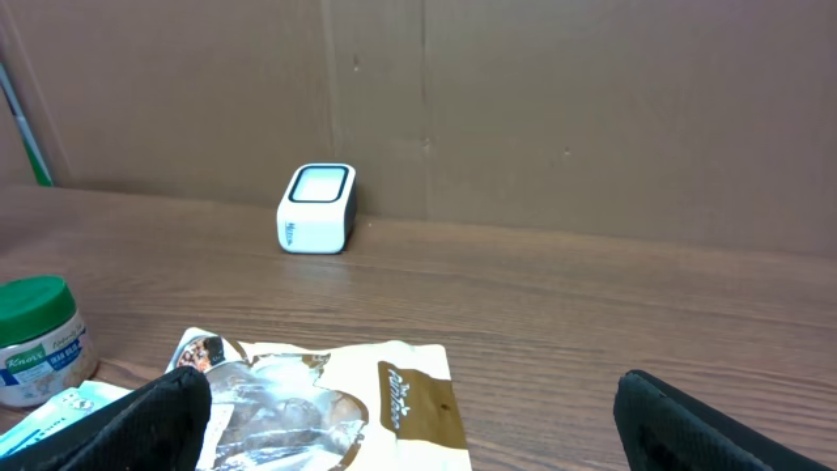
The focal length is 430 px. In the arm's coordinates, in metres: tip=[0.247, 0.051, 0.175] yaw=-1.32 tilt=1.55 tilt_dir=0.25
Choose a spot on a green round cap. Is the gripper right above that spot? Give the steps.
Green round cap: at (35, 298)
Where the gripper would land: below the image
Error right in the image: about -0.292 m
Error up in the image: about 0.195 m
Image right, in the arm's axes = (cos(yaw), sin(yaw)) = (cos(-1.32), sin(-1.32)) = (0.248, -0.969)
Image up, in the arm's axes = (-sin(yaw), cos(yaw)) = (0.969, 0.248)
Move = error right * image right + error up * image up = -0.292 * (0.248, -0.969) + 0.195 * (0.969, 0.248) = (0.117, 0.331) m
Target = tip + move = (0.247, 0.051) + (0.117, 0.331) = (0.364, 0.382) m
Distance to move = sqrt(0.117^2 + 0.331^2) = 0.351 m
Lined up (within 0.02 m)? 0.351 >= 0.02, so no
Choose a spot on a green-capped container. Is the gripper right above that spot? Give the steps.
Green-capped container: at (47, 353)
Where the gripper would land: below the image
Error right in the image: about -0.285 m
Error up in the image: about 0.177 m
Image right, in the arm's axes = (cos(yaw), sin(yaw)) = (cos(-1.32), sin(-1.32)) = (0.248, -0.969)
Image up, in the arm's axes = (-sin(yaw), cos(yaw)) = (0.969, 0.248)
Move = error right * image right + error up * image up = -0.285 * (0.248, -0.969) + 0.177 * (0.969, 0.248) = (0.101, 0.320) m
Target = tip + move = (0.247, 0.051) + (0.101, 0.320) = (0.348, 0.371) m
Distance to move = sqrt(0.101^2 + 0.320^2) = 0.336 m
Lined up (within 0.02 m)? 0.336 >= 0.02, so no
